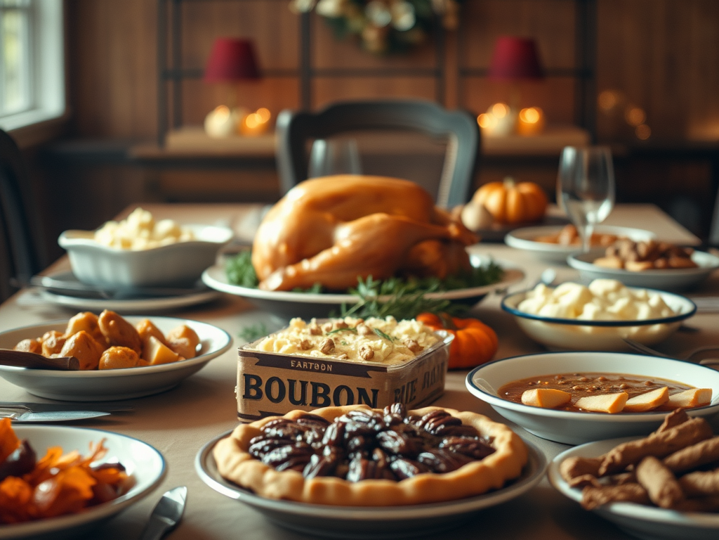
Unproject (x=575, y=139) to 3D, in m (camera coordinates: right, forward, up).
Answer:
(1.11, 4.41, 0.67)

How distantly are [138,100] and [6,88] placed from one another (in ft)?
2.82

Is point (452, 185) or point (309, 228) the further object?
point (452, 185)

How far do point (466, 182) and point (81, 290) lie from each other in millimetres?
1555

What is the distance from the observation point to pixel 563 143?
4398 mm

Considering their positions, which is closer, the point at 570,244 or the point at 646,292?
the point at 646,292

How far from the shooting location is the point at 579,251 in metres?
1.74

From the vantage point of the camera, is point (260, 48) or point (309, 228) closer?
point (309, 228)

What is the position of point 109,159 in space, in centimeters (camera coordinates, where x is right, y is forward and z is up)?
(-136, 468, 60)

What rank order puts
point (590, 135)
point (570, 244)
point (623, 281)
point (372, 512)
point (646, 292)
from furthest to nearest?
point (590, 135)
point (570, 244)
point (623, 281)
point (646, 292)
point (372, 512)

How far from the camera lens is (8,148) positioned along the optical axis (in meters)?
1.95

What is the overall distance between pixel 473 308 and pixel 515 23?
391 centimetres

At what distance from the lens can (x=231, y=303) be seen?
1460 mm

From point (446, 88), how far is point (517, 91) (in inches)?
16.3

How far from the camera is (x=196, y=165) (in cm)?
454

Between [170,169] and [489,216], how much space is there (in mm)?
2844

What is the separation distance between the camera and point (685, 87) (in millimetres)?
5023

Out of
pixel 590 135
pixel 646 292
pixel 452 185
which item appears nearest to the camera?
pixel 646 292

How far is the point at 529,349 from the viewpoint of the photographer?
1.18 metres

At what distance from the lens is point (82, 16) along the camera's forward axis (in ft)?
16.2

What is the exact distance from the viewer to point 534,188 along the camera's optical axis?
2.18m

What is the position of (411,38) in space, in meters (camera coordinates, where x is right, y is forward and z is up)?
(0.29, 4.86, 1.31)

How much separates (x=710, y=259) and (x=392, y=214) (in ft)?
2.16
